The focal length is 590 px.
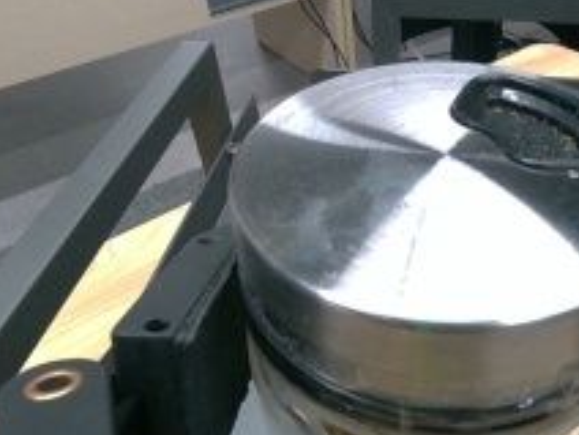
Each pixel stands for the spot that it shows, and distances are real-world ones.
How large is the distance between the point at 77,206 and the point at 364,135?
0.406 feet

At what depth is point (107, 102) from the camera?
6.167ft

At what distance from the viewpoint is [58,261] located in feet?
0.548

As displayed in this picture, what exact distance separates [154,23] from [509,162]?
1.421 m

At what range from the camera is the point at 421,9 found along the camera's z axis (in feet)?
0.891

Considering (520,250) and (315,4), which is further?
(315,4)

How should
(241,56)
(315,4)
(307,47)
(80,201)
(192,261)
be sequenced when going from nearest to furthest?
(192,261), (80,201), (315,4), (307,47), (241,56)

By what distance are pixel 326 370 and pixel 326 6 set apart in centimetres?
169.3

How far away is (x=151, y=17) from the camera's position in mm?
1376

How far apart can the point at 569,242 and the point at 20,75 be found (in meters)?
1.390

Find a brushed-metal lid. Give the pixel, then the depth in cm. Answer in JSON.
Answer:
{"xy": [449, 209], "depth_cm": 6.4}

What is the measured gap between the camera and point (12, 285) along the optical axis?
0.519ft

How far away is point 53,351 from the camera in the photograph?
33.3 cm

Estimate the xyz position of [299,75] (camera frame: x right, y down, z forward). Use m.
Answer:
(0.036, -0.447, 1.892)

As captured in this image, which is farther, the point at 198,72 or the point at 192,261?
the point at 198,72

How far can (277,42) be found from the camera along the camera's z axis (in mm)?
1972

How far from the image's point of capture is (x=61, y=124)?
1.797 meters

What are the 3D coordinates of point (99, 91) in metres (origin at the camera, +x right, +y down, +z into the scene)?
(-0.577, -0.388, 1.939)
